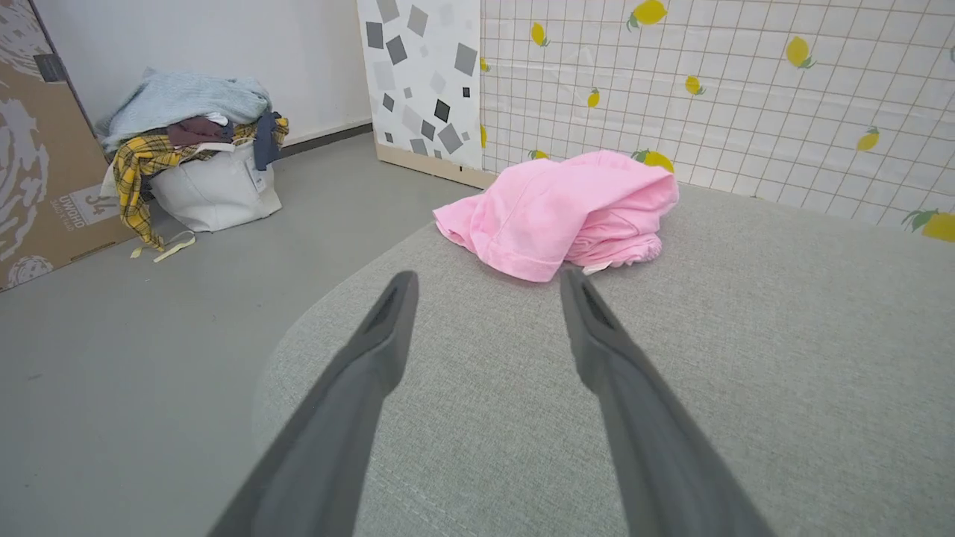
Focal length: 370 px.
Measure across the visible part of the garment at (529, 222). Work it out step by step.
Physical size: about 22.3 cm
Edges: (444, 237), (678, 198)
Size in the image = sqrt((678 - 444)^2 + (237 - 198)^2) = 237 px
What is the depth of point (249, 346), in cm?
75.8
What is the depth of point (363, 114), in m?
1.92
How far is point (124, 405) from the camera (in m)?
0.64
